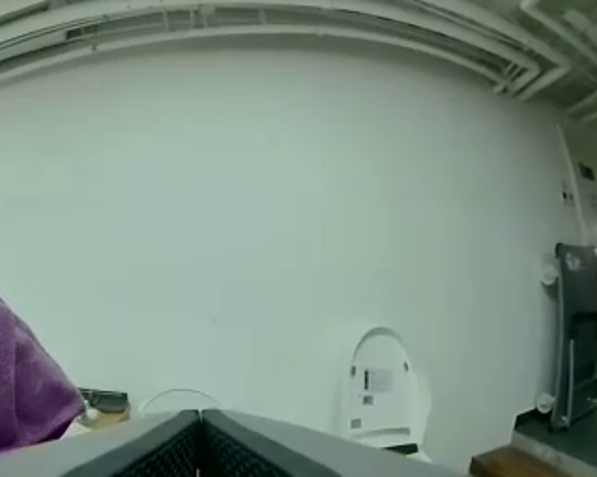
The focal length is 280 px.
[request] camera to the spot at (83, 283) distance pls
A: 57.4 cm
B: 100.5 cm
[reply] B
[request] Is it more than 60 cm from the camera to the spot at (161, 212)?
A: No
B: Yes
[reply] B
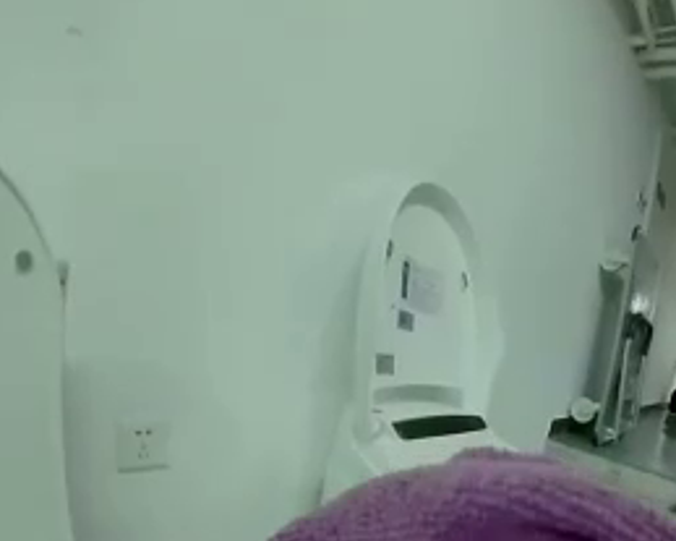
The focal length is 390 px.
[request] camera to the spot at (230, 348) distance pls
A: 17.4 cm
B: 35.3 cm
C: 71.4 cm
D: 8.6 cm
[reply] C
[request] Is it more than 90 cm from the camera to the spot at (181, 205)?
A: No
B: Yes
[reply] A
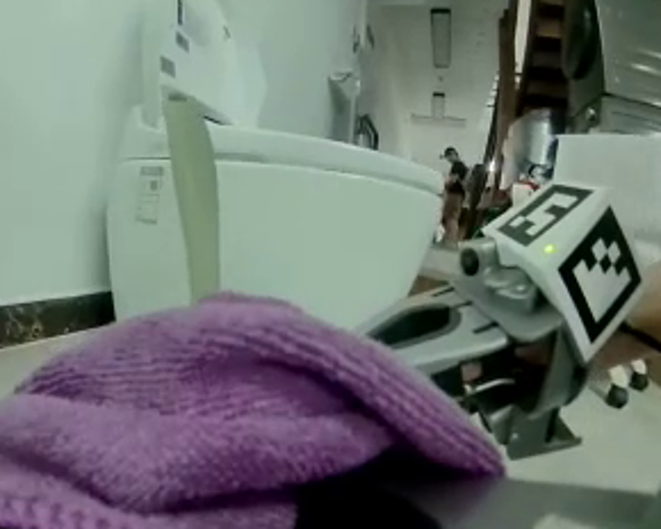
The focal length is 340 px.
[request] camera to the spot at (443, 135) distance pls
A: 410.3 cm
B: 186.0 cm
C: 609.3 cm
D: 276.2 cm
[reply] C
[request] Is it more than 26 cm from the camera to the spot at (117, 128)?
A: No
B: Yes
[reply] B
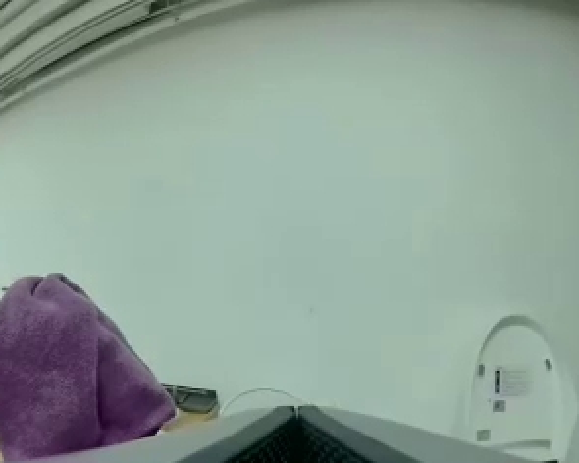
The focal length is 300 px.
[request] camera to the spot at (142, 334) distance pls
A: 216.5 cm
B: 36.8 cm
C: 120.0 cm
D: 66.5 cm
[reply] C
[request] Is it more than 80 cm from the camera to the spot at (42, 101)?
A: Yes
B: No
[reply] A
